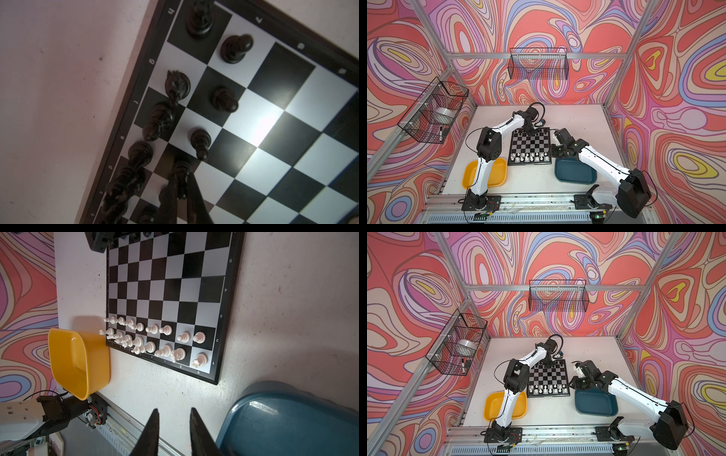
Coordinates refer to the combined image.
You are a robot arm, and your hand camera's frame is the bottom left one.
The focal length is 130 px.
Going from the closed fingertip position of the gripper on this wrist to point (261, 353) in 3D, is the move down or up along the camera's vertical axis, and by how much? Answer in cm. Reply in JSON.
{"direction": "up", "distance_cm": 3.8}

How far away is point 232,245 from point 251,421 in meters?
0.222

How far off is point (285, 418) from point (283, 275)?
16.4cm

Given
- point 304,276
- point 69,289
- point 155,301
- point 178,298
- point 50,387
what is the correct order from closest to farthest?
1. point 304,276
2. point 178,298
3. point 155,301
4. point 69,289
5. point 50,387

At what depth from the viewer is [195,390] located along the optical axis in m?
0.222

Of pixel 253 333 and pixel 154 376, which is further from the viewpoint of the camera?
pixel 154 376

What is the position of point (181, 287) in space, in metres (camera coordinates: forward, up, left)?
(0.199, 0.083, -0.014)

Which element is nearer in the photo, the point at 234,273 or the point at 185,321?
the point at 234,273

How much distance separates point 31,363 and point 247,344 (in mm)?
774

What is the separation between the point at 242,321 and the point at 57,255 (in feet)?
2.112

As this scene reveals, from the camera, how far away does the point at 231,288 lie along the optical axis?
0.536ft

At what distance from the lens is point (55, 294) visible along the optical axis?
0.532 metres

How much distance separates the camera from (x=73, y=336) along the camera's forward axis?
17.10 inches

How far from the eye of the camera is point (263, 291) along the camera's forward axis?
0.159 m

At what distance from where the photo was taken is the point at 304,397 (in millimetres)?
103

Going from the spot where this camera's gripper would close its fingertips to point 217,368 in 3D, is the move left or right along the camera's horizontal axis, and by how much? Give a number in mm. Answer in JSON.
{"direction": "right", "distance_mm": 66}

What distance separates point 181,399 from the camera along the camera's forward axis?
0.788 ft

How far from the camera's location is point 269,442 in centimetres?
16.9

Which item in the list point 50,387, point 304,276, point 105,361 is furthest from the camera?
point 50,387

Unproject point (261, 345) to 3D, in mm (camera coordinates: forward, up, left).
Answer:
(166, -3, -117)

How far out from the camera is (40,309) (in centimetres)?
50.9

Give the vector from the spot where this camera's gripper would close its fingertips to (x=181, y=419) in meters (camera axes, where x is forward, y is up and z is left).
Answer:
(0.150, -0.087, -0.018)

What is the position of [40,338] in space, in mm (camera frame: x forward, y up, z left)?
(526, 20, 555)

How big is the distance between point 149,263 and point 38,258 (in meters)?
0.554

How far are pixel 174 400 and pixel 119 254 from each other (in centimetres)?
30.4

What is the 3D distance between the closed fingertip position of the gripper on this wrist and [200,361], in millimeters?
100
